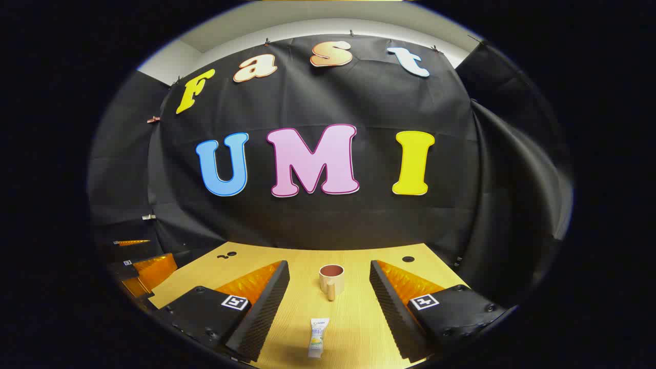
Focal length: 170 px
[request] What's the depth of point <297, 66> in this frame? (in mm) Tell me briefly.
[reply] From the viewpoint of this photo, point <297, 66> is 535 mm away.
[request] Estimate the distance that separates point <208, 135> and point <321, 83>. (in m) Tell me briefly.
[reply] The straight-line distance between point <208, 135> and point <321, 83> is 0.578 m.
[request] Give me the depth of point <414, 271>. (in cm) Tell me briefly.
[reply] Point <414, 271> sits 47.7 cm from the camera.
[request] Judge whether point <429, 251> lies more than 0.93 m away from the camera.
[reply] no
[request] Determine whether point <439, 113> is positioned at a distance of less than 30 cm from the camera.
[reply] no
